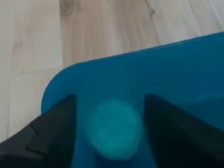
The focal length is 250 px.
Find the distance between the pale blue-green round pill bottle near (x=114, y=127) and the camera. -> 9.8 centimetres
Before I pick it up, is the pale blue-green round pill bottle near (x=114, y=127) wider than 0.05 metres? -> no
